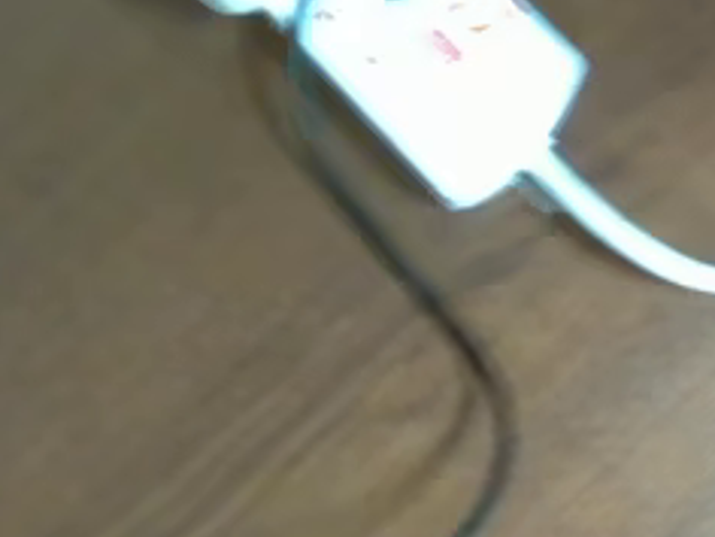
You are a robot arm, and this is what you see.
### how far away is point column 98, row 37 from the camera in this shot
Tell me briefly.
0.384 m.

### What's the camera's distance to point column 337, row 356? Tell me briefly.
I'd estimate 0.354 m.

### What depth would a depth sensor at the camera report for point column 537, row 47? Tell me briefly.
Roughly 0.335 m from the viewpoint.

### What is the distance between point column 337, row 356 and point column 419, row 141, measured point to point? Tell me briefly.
Around 0.082 m, point to point.

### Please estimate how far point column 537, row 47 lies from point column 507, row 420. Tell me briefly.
Close to 0.129 m.

